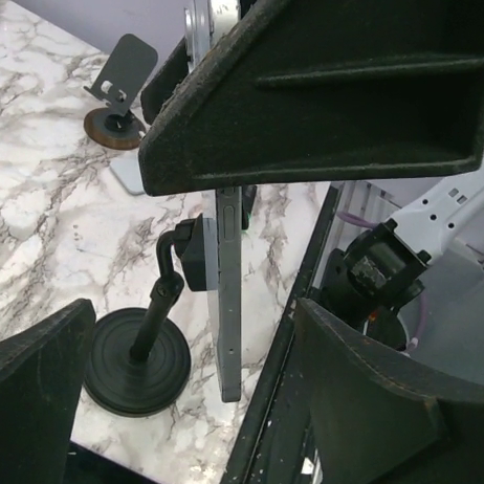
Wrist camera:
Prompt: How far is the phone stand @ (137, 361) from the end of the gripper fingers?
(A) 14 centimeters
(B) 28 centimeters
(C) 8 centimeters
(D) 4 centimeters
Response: (B) 28 centimeters

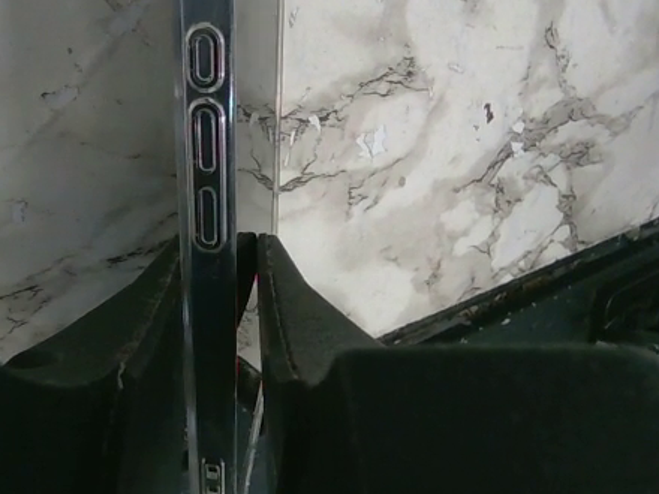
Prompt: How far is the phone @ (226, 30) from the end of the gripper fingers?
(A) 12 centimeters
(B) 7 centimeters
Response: (B) 7 centimeters

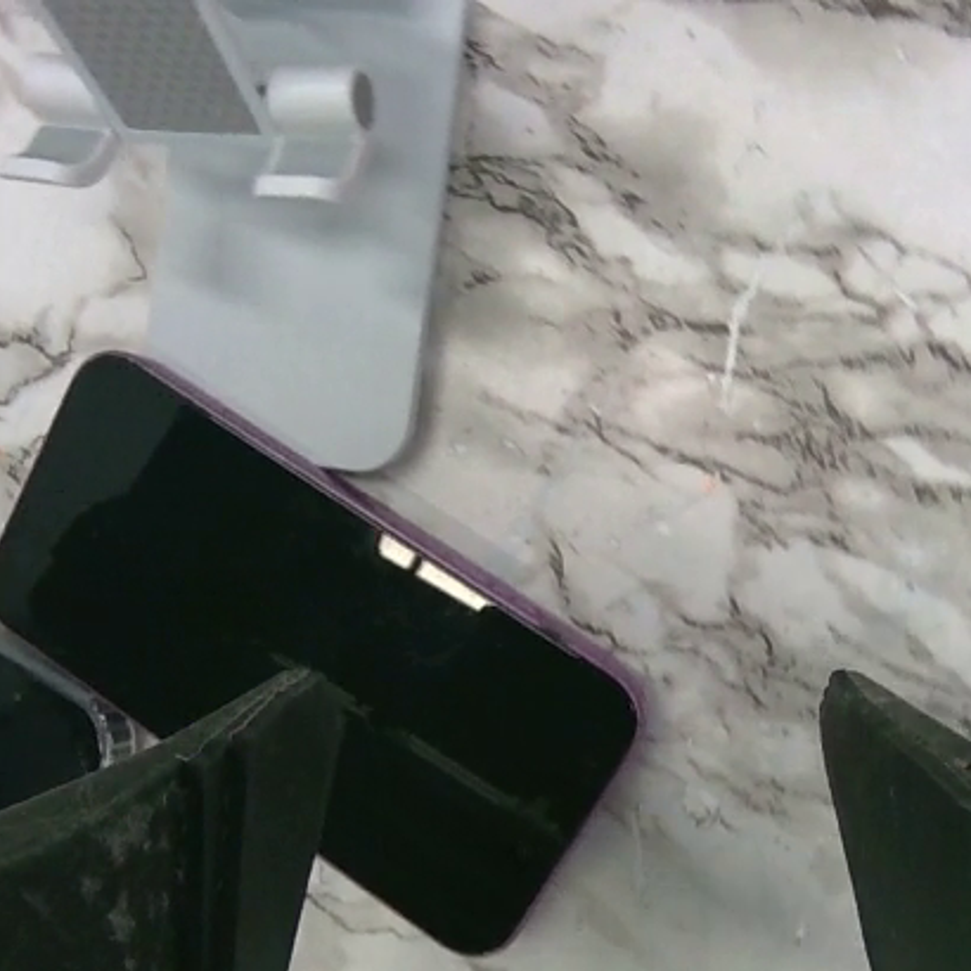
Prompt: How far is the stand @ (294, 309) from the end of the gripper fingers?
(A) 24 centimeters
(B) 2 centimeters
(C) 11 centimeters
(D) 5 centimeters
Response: (C) 11 centimeters

